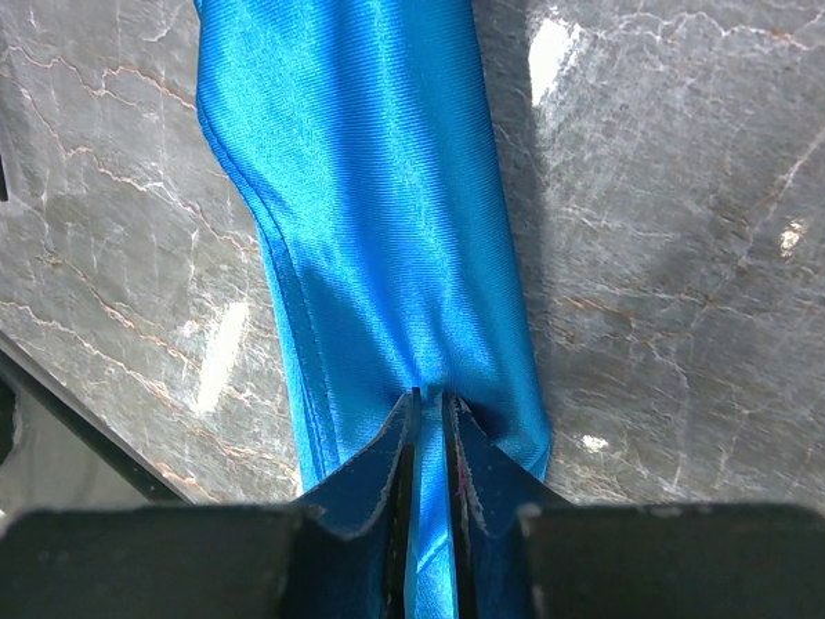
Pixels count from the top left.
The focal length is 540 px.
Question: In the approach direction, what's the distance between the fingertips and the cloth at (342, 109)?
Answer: Something like 1.7 inches.

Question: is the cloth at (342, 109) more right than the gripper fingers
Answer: no

